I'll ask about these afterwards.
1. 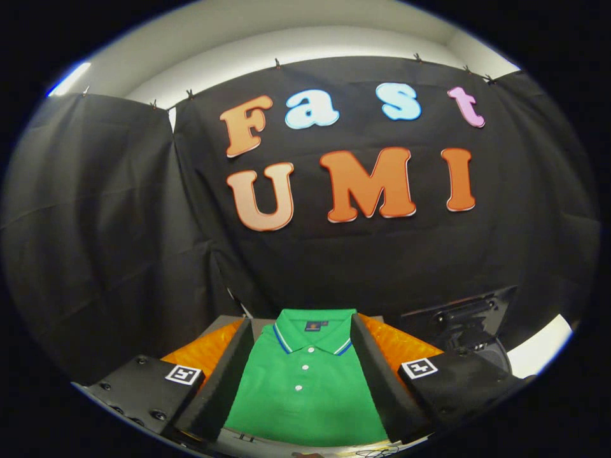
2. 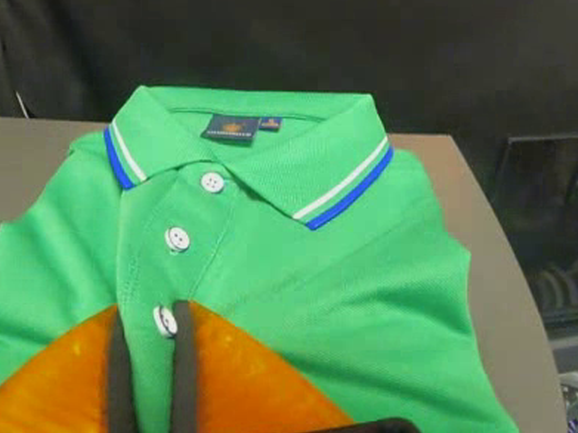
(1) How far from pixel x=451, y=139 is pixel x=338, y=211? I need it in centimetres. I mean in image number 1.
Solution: 68.5 cm
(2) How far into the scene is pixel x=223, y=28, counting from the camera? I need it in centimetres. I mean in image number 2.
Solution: 73.4 cm
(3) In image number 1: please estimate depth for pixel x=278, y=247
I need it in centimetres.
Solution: 89.8 cm
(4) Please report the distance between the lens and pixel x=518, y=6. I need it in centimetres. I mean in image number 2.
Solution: 67.2 cm
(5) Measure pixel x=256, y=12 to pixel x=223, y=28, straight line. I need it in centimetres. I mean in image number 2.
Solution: 6.6 cm
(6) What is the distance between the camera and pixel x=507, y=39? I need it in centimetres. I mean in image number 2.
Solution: 71.1 cm
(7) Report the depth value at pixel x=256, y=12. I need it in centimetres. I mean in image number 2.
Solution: 71.1 cm
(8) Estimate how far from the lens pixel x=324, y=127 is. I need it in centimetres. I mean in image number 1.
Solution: 75.6 cm
